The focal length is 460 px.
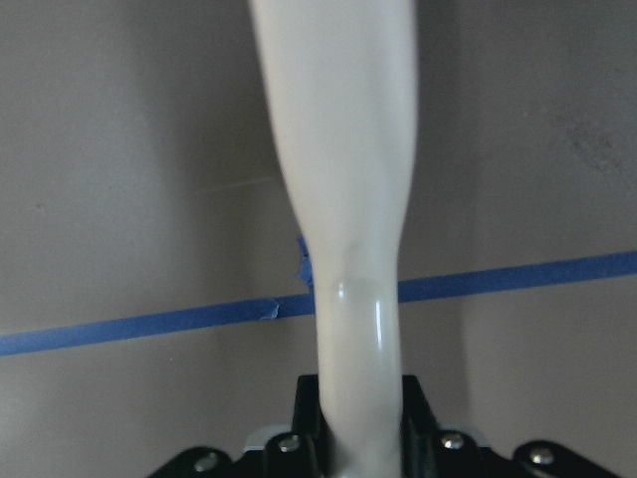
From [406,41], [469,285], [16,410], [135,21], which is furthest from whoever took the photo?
[16,410]

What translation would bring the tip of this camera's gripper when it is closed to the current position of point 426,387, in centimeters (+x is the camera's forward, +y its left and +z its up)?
(4.2, -3.4, -0.7)

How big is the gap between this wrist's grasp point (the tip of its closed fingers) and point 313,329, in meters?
0.044

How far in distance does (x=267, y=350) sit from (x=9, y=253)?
0.117 m

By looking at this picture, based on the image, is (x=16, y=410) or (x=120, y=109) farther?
(x=16, y=410)

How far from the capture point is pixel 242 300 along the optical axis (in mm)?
195

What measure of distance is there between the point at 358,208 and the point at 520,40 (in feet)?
0.294

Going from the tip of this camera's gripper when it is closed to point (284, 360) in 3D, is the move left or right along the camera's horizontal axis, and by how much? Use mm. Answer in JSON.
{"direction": "left", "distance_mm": 29}

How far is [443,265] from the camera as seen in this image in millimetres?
182

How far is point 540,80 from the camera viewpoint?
0.157 metres

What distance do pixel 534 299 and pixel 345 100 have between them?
0.407 ft

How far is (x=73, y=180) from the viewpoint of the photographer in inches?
7.17

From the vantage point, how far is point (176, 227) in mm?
186

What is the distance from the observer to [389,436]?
129mm

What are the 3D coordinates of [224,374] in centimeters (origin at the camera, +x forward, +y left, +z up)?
(20.8, 4.4, -6.0)

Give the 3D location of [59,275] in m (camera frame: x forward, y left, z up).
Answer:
(0.197, 0.112, -0.015)

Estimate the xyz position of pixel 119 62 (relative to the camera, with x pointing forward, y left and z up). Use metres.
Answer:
(0.166, 0.072, 0.064)

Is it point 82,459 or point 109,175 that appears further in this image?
point 82,459

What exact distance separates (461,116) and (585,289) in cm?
8.6

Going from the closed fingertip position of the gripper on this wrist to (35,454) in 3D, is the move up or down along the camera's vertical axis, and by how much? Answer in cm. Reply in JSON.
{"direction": "down", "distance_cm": 5.1}

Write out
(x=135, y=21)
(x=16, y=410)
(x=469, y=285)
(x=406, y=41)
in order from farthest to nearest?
1. (x=16, y=410)
2. (x=469, y=285)
3. (x=135, y=21)
4. (x=406, y=41)

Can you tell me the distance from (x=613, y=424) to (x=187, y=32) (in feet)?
0.775

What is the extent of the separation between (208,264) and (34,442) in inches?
5.51

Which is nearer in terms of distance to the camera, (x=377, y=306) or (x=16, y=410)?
(x=377, y=306)

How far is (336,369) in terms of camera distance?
12.4 cm

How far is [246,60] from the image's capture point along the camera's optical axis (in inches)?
6.38

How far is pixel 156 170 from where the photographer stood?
0.585ft
